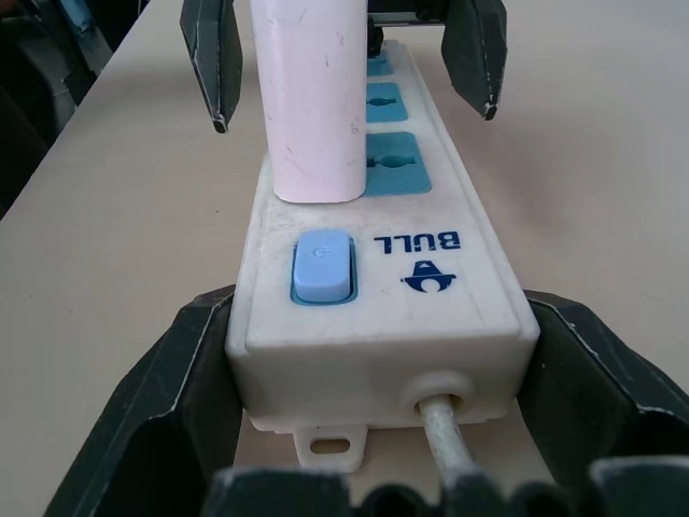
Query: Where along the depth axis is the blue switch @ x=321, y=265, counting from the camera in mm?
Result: Approximately 80 millimetres
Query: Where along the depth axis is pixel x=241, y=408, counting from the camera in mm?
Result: Approximately 81 millimetres
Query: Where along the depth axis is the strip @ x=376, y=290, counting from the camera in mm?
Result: Approximately 79 millimetres
